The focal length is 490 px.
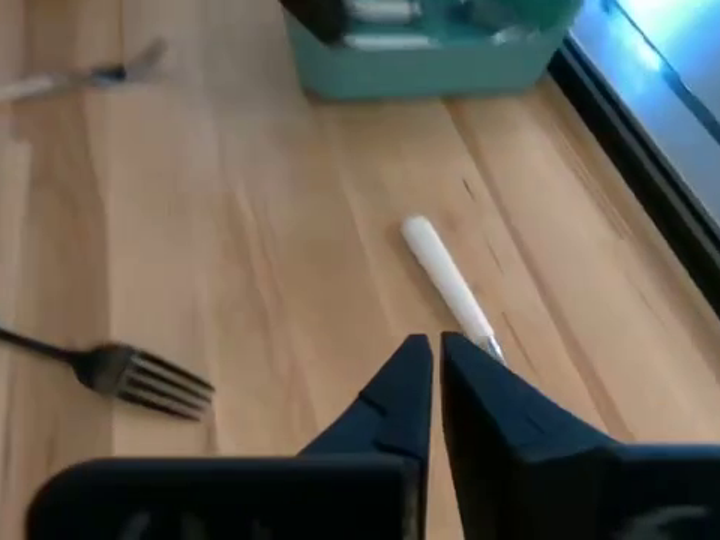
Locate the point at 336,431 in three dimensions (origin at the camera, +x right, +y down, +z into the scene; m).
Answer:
(-0.003, 0.021, 0.063)

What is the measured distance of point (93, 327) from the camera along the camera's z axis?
24.8cm

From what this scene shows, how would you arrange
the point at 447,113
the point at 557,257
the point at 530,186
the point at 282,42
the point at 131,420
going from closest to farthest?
the point at 131,420 → the point at 557,257 → the point at 530,186 → the point at 447,113 → the point at 282,42

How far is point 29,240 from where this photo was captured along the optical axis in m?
0.273

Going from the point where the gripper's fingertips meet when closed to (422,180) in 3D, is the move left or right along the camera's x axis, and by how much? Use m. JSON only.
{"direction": "right", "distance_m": 0.023}

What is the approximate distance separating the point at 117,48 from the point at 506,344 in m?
0.338

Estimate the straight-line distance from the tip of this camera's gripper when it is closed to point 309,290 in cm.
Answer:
16.2

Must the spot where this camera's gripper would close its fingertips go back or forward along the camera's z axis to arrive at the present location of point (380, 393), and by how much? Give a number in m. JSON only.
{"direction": "back", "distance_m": 0.034}

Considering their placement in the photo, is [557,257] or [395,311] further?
[557,257]

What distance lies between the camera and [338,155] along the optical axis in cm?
31.6

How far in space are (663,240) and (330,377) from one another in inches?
8.71

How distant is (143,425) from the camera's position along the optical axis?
0.737 ft

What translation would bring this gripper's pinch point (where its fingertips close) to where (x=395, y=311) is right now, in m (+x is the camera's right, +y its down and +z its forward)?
(0.002, 0.003, 0.151)

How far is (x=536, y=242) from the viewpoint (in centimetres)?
28.7

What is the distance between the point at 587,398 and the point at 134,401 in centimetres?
21.7

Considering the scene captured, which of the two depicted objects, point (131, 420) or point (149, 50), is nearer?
point (131, 420)

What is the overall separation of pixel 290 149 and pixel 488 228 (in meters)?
0.135

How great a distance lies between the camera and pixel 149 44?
36.4cm

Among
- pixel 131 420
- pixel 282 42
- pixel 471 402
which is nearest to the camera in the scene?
pixel 471 402

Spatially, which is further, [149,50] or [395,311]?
[149,50]

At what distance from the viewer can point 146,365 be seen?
230mm

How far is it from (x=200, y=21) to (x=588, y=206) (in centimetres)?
31.9

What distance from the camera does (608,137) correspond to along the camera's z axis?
0.324 meters

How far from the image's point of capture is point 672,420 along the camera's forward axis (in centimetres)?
23.3

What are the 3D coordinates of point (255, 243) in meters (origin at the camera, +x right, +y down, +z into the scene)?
(-0.058, -0.015, 0.278)

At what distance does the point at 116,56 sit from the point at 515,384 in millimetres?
382

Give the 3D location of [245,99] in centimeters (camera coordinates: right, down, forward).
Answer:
(-7.8, -11.7, 33.8)
